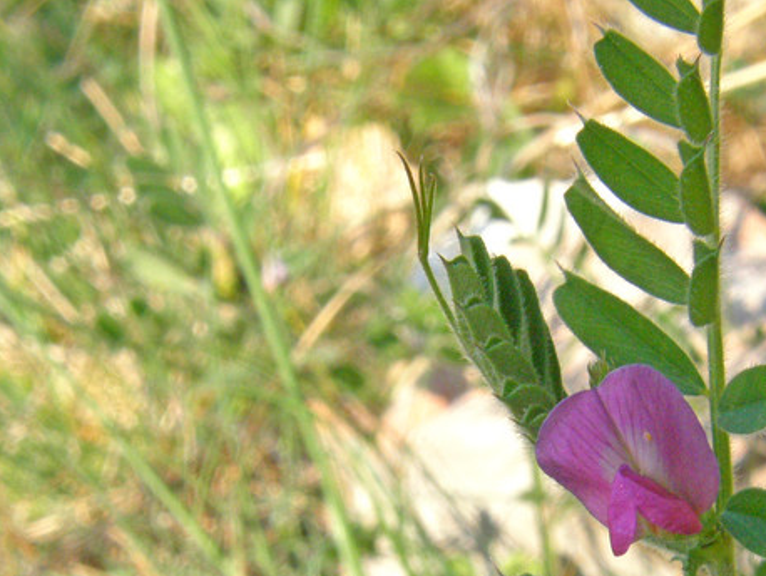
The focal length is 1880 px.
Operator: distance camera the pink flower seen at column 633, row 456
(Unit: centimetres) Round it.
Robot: 17 cm.
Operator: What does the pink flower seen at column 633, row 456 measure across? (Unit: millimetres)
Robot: 17 mm.
